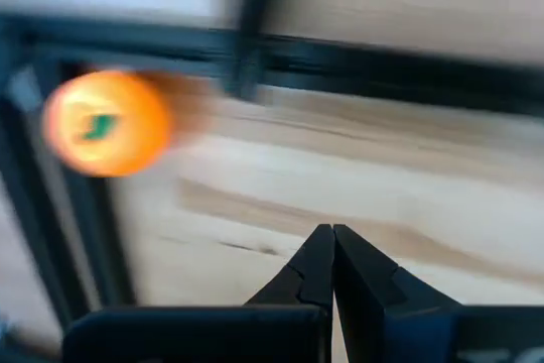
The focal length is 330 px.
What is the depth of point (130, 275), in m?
0.258
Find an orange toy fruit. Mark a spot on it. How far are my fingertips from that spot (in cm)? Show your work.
Where the fingertips would meet: at (338, 241), depth ≈ 11.0 cm
Orange toy fruit: at (107, 114), depth ≈ 14.2 cm
Ahead = object depth - fingertip depth = 14.2 - 11.0 = 3.2 cm
Right of the fingertips ≈ -9.8 cm
Down from the fingertips ≈ -5.0 cm
Distance = √(ahead² + right² + down²) = √(3.2² + (-9.8)² + (-5.0)²) = 11.5 cm
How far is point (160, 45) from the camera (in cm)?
14.5
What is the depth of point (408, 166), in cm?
16.3
